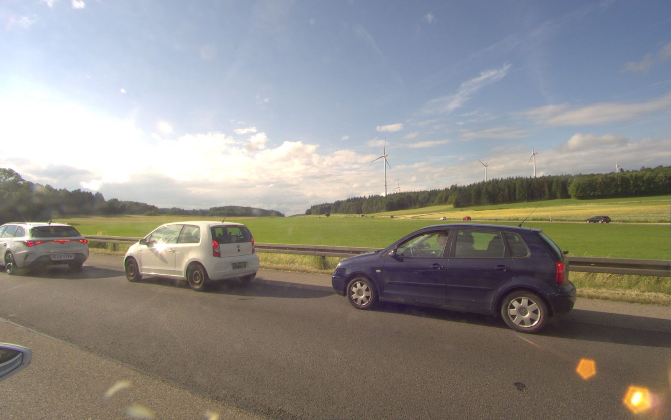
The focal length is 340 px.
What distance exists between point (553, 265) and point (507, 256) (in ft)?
1.82

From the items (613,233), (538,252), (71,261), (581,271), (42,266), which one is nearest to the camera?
(538,252)

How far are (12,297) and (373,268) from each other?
6991mm

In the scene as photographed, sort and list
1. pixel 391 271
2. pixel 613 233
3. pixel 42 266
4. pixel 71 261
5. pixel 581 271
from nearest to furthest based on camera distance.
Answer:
pixel 391 271 < pixel 581 271 < pixel 71 261 < pixel 42 266 < pixel 613 233

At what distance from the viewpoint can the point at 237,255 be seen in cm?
780

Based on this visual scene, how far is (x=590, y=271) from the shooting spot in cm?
708

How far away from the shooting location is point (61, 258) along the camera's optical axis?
992cm

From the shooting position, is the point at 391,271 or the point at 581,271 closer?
the point at 391,271

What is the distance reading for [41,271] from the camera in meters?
10.1

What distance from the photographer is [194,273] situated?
739cm

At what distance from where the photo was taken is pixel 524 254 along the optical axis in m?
4.75

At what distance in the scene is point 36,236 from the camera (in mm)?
9652

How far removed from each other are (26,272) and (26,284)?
2546 mm

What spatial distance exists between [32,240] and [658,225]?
78616mm

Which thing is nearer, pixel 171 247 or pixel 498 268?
pixel 498 268

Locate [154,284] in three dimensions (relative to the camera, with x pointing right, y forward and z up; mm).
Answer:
(-4297, 8136, -1537)

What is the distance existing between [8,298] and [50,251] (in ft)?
11.8

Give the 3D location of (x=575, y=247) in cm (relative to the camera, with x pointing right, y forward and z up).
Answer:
(2238, 3203, -277)

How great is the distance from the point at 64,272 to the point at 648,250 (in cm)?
3808

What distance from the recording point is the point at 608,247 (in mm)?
31284

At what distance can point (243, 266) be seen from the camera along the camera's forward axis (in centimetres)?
786

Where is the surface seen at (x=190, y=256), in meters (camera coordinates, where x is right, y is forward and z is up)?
(-3.16, 7.44, -0.84)
